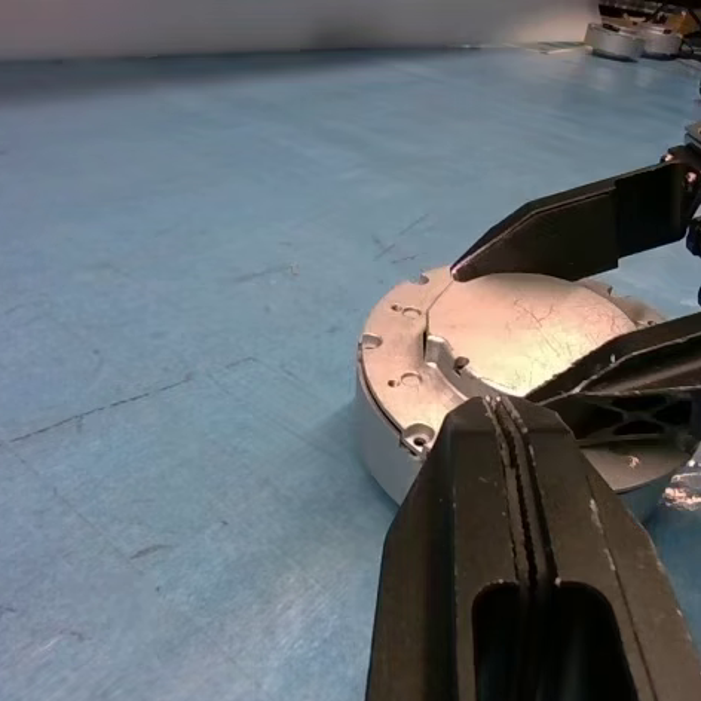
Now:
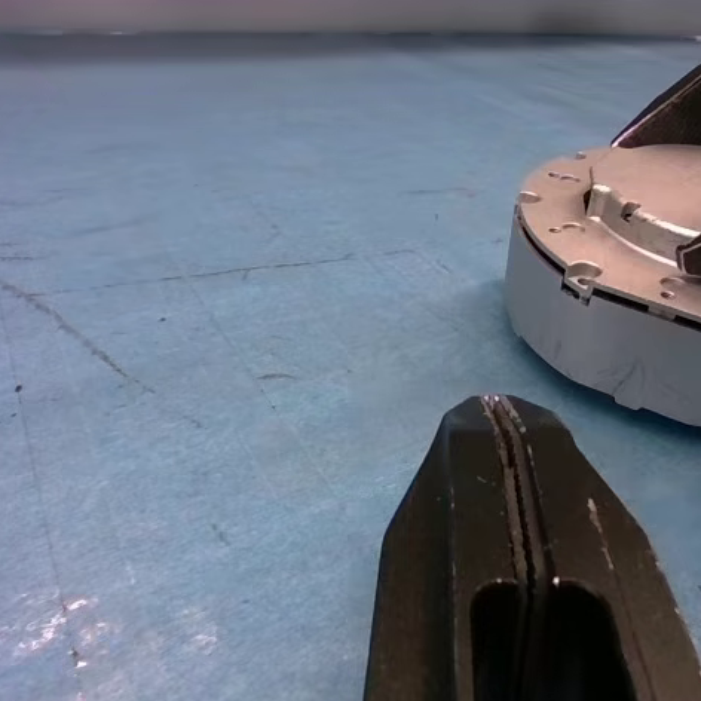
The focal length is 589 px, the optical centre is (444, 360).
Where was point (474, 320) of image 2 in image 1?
[331, 430]
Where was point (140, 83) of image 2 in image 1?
out of view
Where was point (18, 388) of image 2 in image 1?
out of view
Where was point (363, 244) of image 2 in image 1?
[198, 358]
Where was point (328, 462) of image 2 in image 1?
[232, 638]
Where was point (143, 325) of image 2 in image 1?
out of view
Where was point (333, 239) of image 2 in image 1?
[165, 358]
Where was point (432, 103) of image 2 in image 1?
[228, 154]
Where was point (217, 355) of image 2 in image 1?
[76, 540]
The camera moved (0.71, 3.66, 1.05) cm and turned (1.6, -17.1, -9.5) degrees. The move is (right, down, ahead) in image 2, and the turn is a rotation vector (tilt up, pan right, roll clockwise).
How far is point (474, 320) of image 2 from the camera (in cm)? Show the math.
In image 1: (331, 430)
Lens distortion: small
With the camera's turn undone = (331, 430) rotated by (-1.6, 17.1, 9.5) degrees = (496, 441)
Disparity in y = 441 - 320 = 121 px
Pixels from centre = 441 - 360 = 81 px
Depth = (focal length * move down - pixels from centre * move ahead) / disparity = (589 * 3.66 - 81 * 1.05) / 121 = (2155.74 - 85.05) / 121 = 2070.69 / 121 = 17.1 cm
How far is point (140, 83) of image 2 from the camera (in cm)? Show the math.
In image 1: out of view, so can't triangulate
Depth: about 34.9 cm
